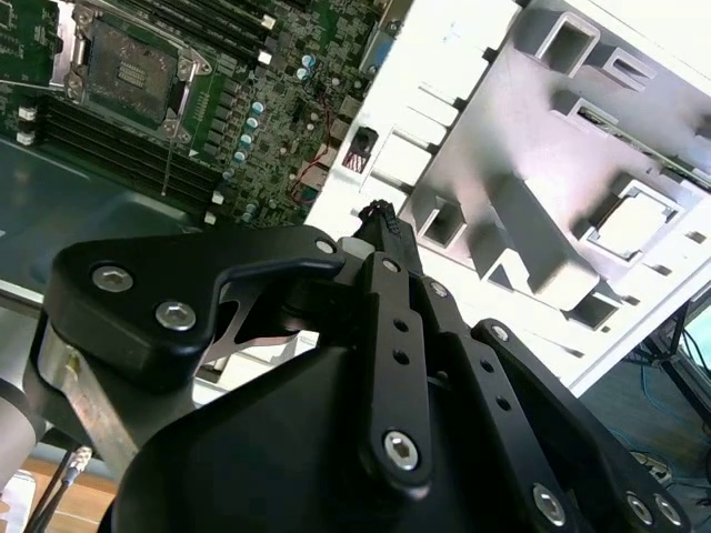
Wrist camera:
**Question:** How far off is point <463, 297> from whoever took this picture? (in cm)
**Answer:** Somewhere near 43.4 cm.

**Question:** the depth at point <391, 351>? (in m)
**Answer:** 0.086 m or so.

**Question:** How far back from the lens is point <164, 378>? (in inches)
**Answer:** It's roughly 2.9 in from the lens.

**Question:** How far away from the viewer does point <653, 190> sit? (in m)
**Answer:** 0.352 m.

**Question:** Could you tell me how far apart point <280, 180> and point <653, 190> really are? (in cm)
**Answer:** Best guess: 30.2 cm.

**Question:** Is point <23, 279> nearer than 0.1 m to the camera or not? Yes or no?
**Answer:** No

